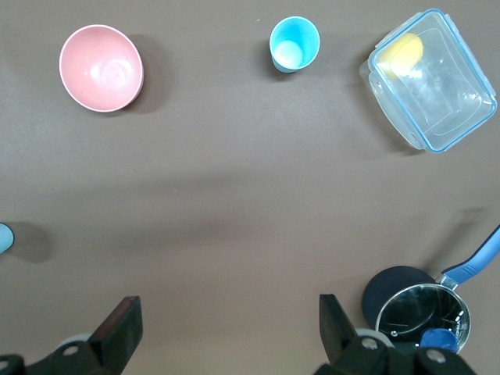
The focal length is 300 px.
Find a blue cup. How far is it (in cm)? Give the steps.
Location: (294, 41)
Opposite edges: (288, 17), (300, 68)
Apparent size = √((300 − 288)² + (68 − 17)²) = 52 px
Actual size ≈ 8.4 cm
Depth = focal length × actual size / apparent size = 300 × 8.4 / 52 = 48.5 cm
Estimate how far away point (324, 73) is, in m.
0.53
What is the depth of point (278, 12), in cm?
51.4
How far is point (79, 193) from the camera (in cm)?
57.4
